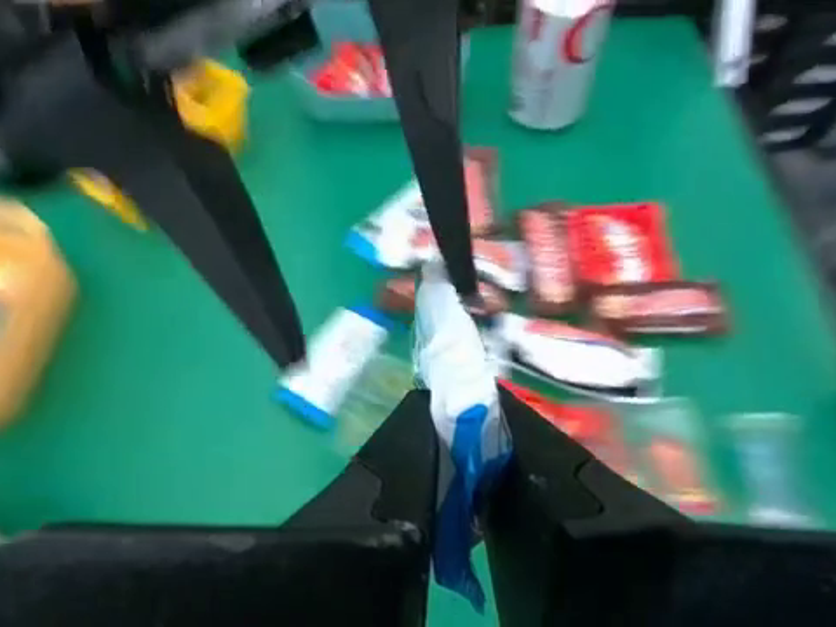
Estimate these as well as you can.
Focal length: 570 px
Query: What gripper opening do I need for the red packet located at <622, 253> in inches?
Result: 2.8 inches.
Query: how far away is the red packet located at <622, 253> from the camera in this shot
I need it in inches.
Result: 15.9 inches.
